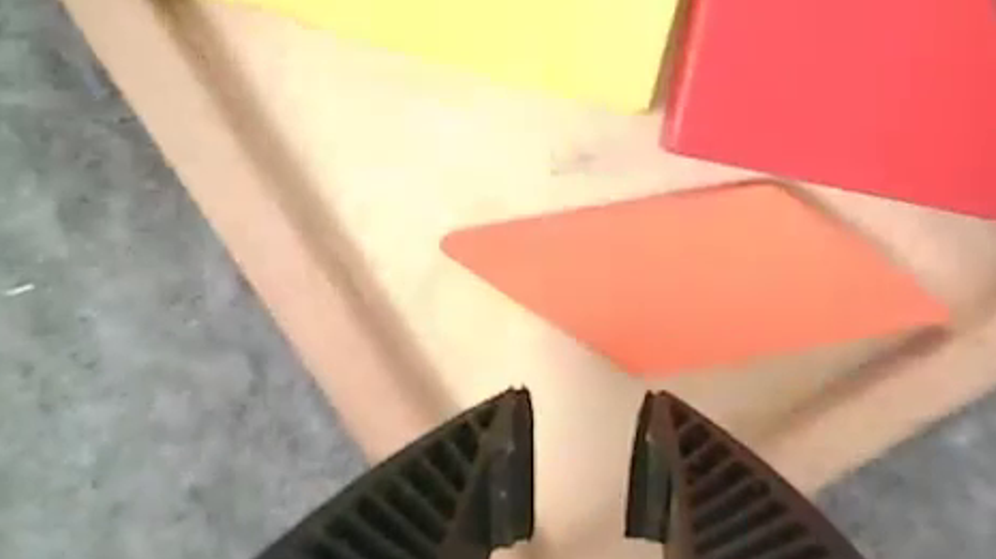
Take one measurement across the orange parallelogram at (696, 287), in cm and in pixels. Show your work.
True span ≈ 2.8 cm
Edge pixels: (680, 192), (710, 369)
Apparent span = √((710 − 680)² + (369 − 192)²) = 180 px
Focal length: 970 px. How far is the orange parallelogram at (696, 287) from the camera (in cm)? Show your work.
Depth = focal length × true span / apparent span = 970 × 2.8 / 180 = 15.1 cm
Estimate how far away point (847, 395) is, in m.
0.146
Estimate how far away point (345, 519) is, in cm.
9.8
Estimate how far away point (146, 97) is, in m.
0.128
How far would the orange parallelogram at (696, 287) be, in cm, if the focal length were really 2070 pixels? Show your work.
Depth = focal length × true span / apparent span = 2070 × 2.8 / 180 = 32.2 cm
